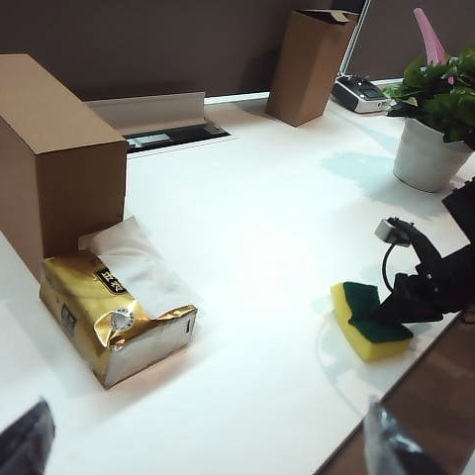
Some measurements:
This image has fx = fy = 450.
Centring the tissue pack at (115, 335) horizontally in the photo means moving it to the right.
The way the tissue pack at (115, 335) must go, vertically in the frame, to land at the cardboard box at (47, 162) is up.
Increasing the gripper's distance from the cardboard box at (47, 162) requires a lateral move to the right.
